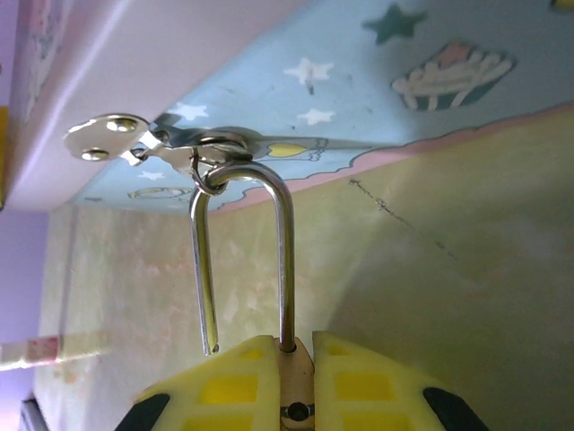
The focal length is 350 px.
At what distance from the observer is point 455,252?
80 mm

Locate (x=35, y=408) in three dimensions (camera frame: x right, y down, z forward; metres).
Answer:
(-0.348, 0.263, 0.474)

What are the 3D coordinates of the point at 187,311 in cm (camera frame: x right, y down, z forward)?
(-5.0, 4.6, 17.1)

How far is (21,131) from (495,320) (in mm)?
124

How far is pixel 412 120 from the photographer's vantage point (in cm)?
7.1

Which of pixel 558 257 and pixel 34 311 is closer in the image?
pixel 558 257

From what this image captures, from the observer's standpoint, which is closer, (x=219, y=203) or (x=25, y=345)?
(x=219, y=203)

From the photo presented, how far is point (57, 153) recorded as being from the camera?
0.268 feet

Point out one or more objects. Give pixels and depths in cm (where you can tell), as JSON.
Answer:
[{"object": "tin", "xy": [377, 81]}, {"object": "hasp", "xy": [117, 138], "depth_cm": 7.1}, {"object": "padlock", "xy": [285, 270], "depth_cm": 9.0}]

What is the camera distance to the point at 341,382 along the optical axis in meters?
0.070

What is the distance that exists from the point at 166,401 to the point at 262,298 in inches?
2.71

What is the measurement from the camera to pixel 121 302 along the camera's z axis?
24.1cm

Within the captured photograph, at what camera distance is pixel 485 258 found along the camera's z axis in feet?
0.247

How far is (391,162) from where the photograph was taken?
0.310 feet

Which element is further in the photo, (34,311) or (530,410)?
(34,311)

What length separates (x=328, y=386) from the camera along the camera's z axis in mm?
67

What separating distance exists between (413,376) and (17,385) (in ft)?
2.161

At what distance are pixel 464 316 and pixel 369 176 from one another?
1.71 inches
